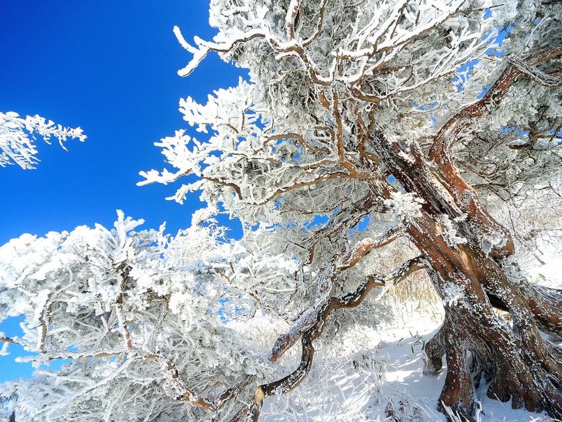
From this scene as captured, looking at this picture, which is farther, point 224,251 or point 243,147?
point 243,147

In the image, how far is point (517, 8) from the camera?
13.3ft

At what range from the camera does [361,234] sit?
7089 mm

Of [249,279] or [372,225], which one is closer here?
[249,279]

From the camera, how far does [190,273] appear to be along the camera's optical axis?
3.35 meters

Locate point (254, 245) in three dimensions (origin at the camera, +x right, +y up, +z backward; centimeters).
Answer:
(-64, -83, -622)

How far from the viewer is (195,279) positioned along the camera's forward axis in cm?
336

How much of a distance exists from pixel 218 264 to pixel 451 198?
170 inches

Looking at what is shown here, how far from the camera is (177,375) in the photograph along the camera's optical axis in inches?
129

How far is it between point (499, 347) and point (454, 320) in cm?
74

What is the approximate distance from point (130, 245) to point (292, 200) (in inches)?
153

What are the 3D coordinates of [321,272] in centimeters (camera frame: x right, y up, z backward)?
(75, -116, -490)

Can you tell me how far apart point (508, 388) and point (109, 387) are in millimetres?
6364

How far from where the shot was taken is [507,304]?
4.35m

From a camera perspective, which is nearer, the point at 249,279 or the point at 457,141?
the point at 249,279

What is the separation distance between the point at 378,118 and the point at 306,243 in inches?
126

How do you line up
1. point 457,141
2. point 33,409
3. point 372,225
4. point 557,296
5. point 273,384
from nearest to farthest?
1. point 33,409
2. point 273,384
3. point 557,296
4. point 457,141
5. point 372,225

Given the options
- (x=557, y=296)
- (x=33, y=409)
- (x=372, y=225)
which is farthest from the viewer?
(x=372, y=225)

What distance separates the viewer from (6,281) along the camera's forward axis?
2.26 m

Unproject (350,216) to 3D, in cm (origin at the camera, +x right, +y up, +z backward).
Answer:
(158, -13, -597)

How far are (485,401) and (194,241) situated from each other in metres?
8.30

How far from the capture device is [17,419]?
2498mm

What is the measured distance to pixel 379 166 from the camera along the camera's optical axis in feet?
17.1
